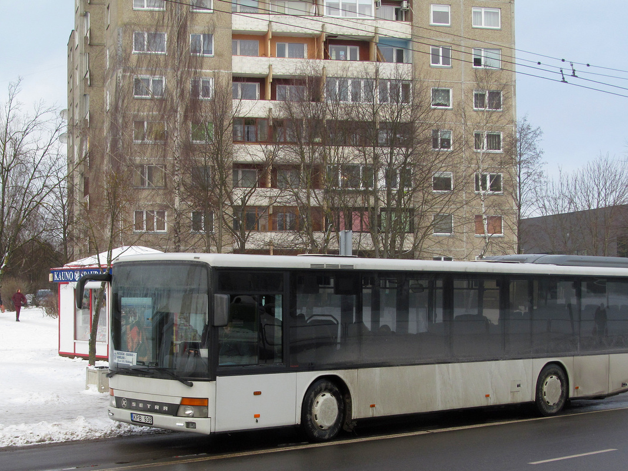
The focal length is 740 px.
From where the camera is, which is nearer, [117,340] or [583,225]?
[117,340]

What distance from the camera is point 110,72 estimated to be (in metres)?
38.5

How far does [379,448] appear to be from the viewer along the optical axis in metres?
9.95

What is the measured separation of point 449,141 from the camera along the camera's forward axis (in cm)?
3922

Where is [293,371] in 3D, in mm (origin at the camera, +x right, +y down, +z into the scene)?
(-279, 1851, 10062)

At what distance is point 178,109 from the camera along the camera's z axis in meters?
34.7

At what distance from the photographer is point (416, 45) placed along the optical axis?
4904cm

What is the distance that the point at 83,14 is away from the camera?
5797 cm

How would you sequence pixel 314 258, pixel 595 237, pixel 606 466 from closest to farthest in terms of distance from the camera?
pixel 606 466
pixel 314 258
pixel 595 237

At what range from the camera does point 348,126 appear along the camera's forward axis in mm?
34320

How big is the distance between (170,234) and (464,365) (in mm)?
22848

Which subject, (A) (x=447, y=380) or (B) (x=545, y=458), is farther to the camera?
(A) (x=447, y=380)

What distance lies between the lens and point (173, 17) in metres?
36.3

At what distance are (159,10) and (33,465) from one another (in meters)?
32.3

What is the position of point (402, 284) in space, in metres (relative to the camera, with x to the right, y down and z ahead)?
(1.38, 0.77, 11.54)

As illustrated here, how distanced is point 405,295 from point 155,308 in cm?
394

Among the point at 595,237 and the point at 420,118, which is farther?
the point at 595,237

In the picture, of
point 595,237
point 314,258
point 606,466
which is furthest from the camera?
point 595,237

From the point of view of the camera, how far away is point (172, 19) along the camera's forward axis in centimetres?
3635

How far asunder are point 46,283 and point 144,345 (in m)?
59.1

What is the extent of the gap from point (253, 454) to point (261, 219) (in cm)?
3525

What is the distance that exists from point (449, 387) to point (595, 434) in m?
2.30

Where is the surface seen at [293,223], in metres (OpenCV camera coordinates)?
(-1.02, -0.60, 36.65)
